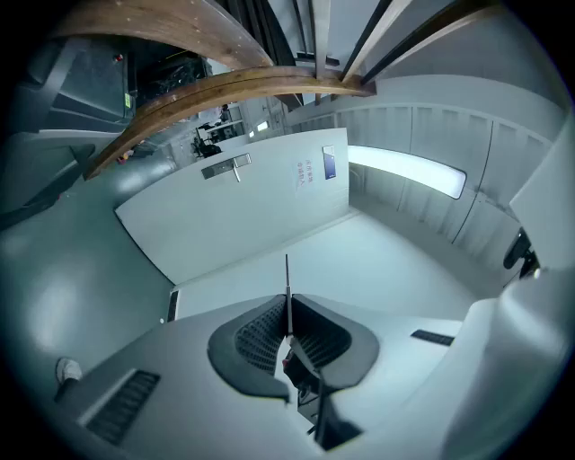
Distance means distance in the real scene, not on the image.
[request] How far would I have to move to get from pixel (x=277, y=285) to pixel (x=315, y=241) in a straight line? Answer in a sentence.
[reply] In the real scene, pixel (x=277, y=285) and pixel (x=315, y=241) are separated by 0.57 metres, point to point.
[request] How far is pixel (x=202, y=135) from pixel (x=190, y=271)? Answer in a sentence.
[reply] The Euclidean distance from pixel (x=202, y=135) to pixel (x=190, y=271) measures 5.49 metres.
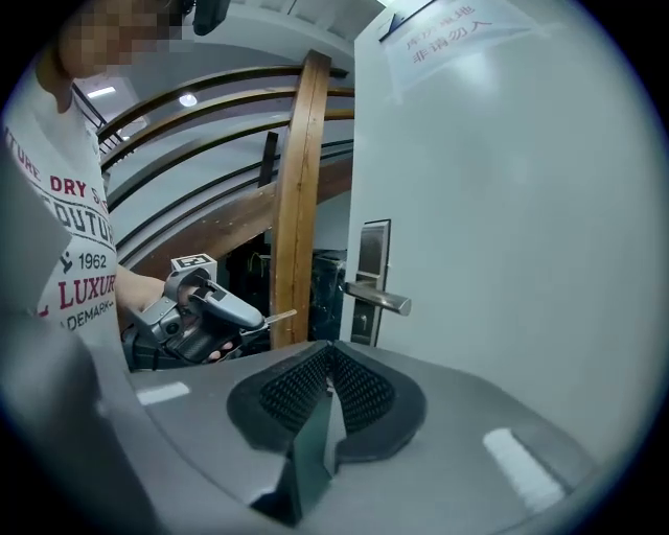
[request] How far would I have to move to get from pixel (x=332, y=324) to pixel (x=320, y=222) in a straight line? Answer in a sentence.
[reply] In the real scene, pixel (x=332, y=324) and pixel (x=320, y=222) are separated by 1.23 metres, point to point.
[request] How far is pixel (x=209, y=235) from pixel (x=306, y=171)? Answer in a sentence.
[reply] The Euclidean distance from pixel (x=209, y=235) to pixel (x=306, y=171) measures 0.51 metres.
